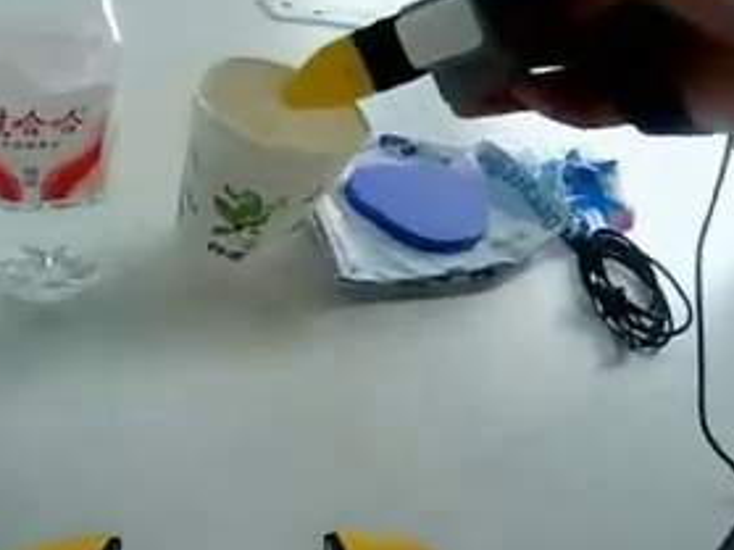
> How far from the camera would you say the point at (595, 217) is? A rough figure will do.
45 cm
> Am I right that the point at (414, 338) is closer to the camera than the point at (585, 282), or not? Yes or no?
yes
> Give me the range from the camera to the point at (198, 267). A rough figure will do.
26 cm
